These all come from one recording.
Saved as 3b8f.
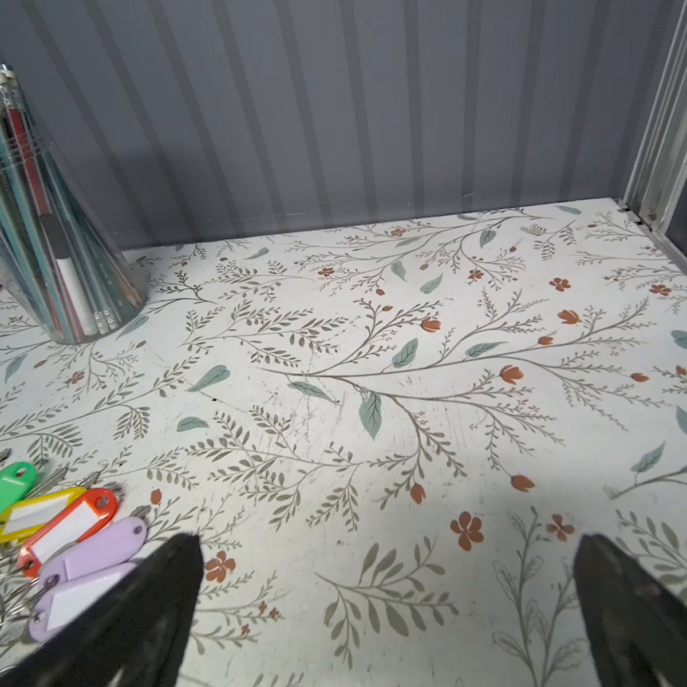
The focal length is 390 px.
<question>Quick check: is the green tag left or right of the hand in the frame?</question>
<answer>Left.</answer>
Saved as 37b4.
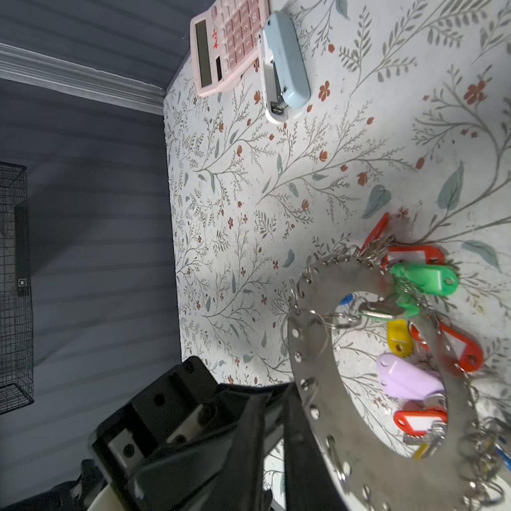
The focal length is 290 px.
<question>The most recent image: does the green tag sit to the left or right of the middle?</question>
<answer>Right.</answer>
